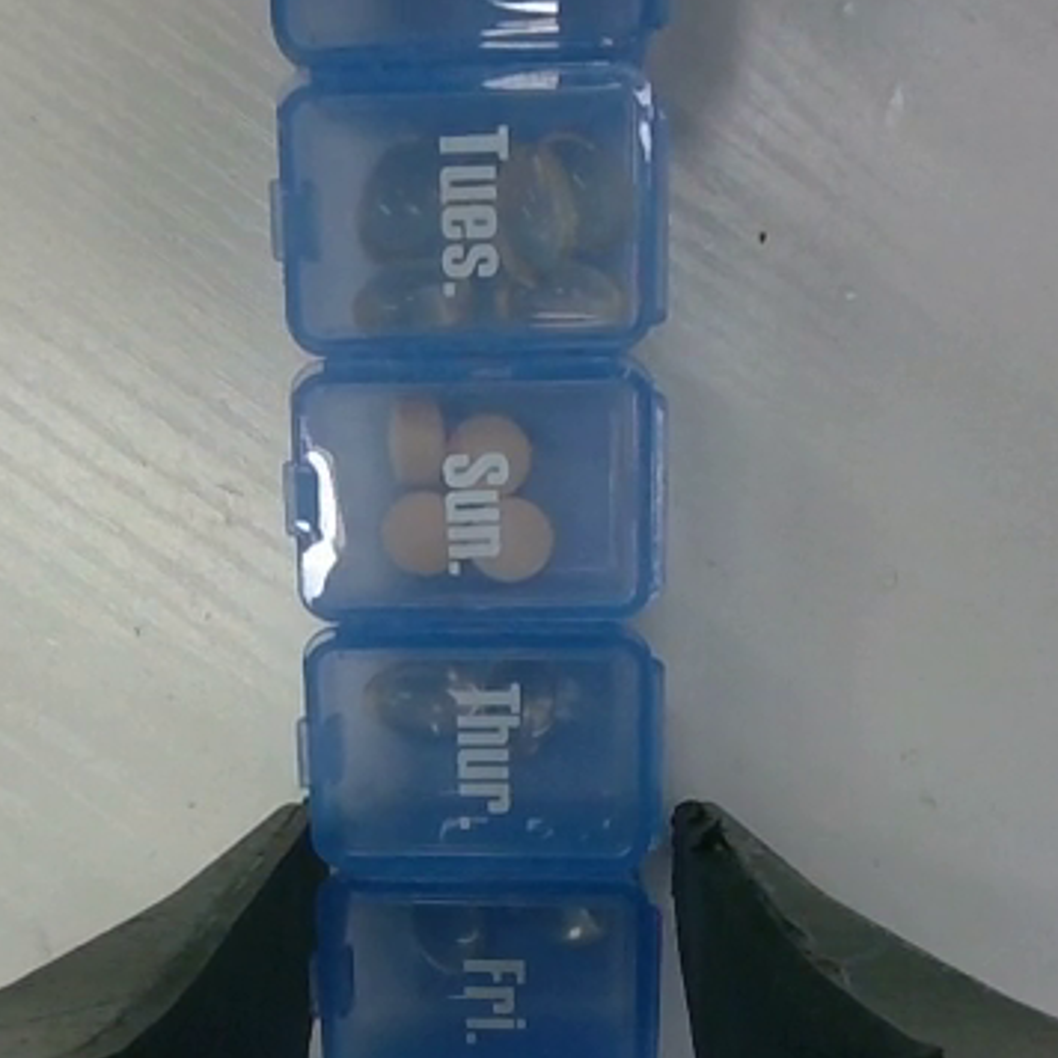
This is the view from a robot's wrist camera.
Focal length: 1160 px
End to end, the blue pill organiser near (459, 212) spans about 41 mm.
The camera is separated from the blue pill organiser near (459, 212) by 121 mm.
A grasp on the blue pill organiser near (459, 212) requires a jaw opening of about 28 mm.
